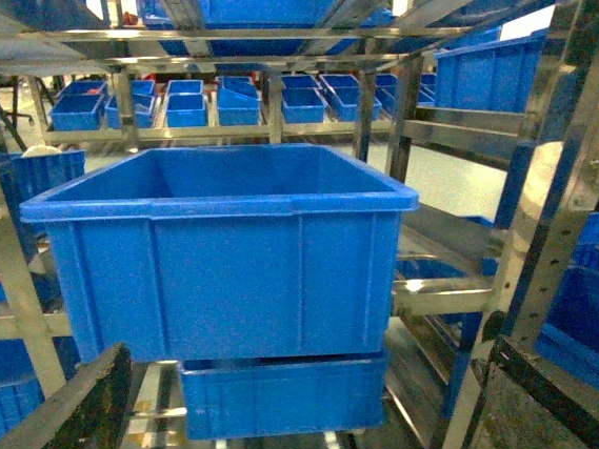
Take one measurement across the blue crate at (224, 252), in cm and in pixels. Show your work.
Real span ≈ 31.3 cm
Edge pixels: (54, 259), (396, 246)
Span in the image = √((396 - 54)² + (259 - 246)²) = 342 px
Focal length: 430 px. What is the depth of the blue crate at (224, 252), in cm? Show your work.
Depth = focal length × real span / span in the image = 430 × 31.3 / 342 = 39.4 cm
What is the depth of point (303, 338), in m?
0.427
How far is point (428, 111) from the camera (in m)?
1.055
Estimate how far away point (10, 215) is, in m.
0.496
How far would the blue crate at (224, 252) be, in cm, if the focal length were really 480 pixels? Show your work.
Depth = focal length × real span / span in the image = 480 × 31.3 / 342 = 43.9 cm
